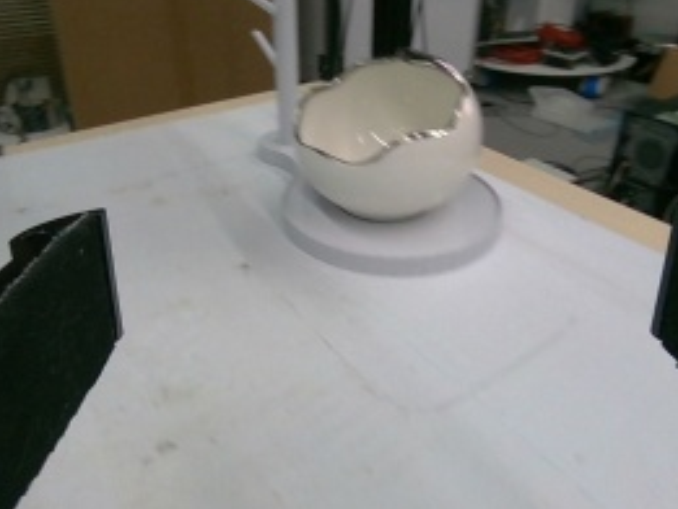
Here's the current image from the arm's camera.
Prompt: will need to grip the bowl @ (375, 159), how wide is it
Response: Best guess: 0.130 m.

